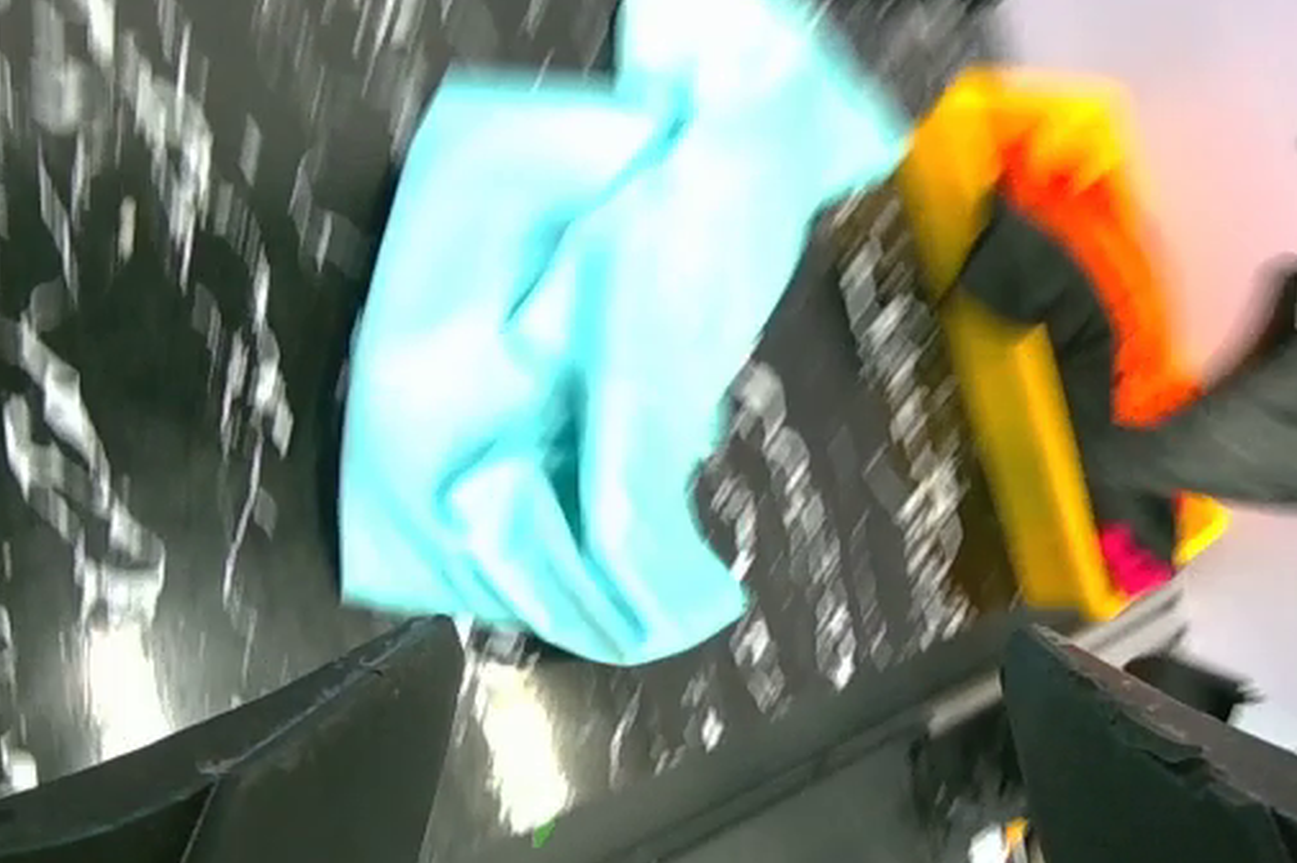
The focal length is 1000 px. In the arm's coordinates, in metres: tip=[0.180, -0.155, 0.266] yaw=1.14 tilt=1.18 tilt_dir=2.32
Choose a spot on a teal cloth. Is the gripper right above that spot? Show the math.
Teal cloth: at (594, 242)
Going straight down, the gripper lands at: (197, 647)
Offset right in the picture ≈ 0.143 m
Offset up in the picture ≈ 0.185 m
Picture right, in the arm's axes = (cos(yaw), sin(yaw)) = (cos(1.14), sin(1.14)) = (0.418, 0.909)
Picture up, in the arm's axes = (-sin(yaw), cos(yaw)) = (-0.909, 0.418)
Move = offset right × picture right + offset up × picture up = 0.143 × (0.418, 0.909) + 0.185 × (-0.909, 0.418) = (-0.108, 0.207) m
New position = tip + move = (0.180, -0.155) + (-0.108, 0.207) = (0.072, 0.052) m
Distance to move = √((-0.108)² + 0.207²) = 0.233 m
Lined up (within 0.02 m)? 0.233 ≥ 0.02, so no
